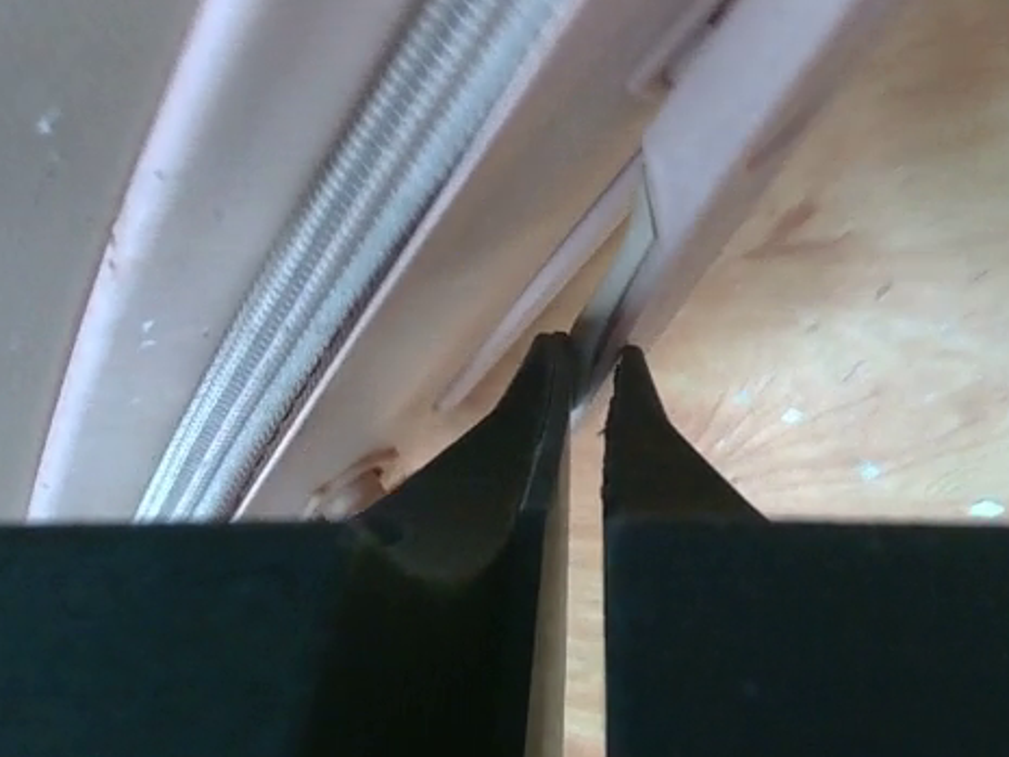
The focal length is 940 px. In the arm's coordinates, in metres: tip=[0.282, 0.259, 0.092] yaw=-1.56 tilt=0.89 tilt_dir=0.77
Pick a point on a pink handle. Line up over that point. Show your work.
Pink handle: pixel (786, 35)
Where the gripper would land: (827, 267)
Offset right in the image: about 0.032 m (measured parallel to the ground, though from here the point appears left of the landing spot)
Offset up in the image: about 0.053 m
Image right, in the arm's axes = (cos(yaw), sin(yaw)) = (cos(-1.56), sin(-1.56)) = (0.011, -1.000)
Image up, in the arm's axes = (-sin(yaw), cos(yaw)) = (1.000, 0.011)
Move = offset right * image right + offset up * image up = 0.032 * (0.011, -1.000) + 0.053 * (1.000, 0.011) = (0.053, -0.031) m
New position = tip + move = (0.282, 0.259) + (0.053, -0.031) = (0.335, 0.228) m
Distance to move = sqrt(0.053^2 + (-0.031)^2) = 0.061 m
Already lined up (within 0.02 m)? 0.061 >= 0.02, so no
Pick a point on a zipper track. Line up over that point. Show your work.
Zipper track: pixel (372, 165)
Where the gripper would land: (827, 267)
Offset right in the image: about -0.020 m
Offset up in the image: about 0.034 m
Image right, in the arm's axes = (cos(yaw), sin(yaw)) = (cos(-1.56), sin(-1.56)) = (0.011, -1.000)
Image up, in the arm's axes = (-sin(yaw), cos(yaw)) = (1.000, 0.011)
Move = offset right * image right + offset up * image up = -0.020 * (0.011, -1.000) + 0.034 * (1.000, 0.011) = (0.034, 0.020) m
New position = tip + move = (0.282, 0.259) + (0.034, 0.020) = (0.316, 0.279) m
Distance to move = sqrt(0.034^2 + 0.020^2) = 0.039 m
Already lined up (within 0.02 m)? 0.039 >= 0.02, so no
